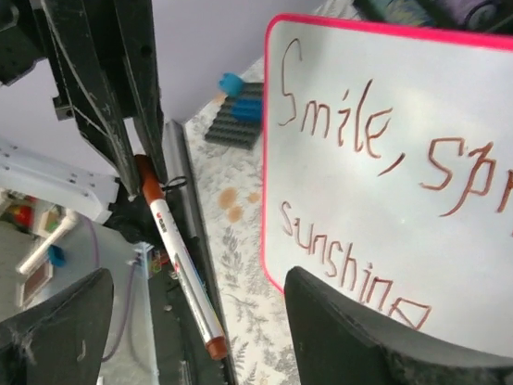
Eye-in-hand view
How far is the whiteboard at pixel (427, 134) displaced sideways from the gripper fingers? Measure in cm. No need to be exact. 14 cm right, approximately.
How far must the fingertips go to be at the marker at pixel (212, 333)? Measure in cm. No need to be exact. Something like 5 cm.
The brown cap at pixel (152, 189) — how far ahead of the fingertips along the approach axis? Measure in cm. No need to be exact. Looks like 9 cm.
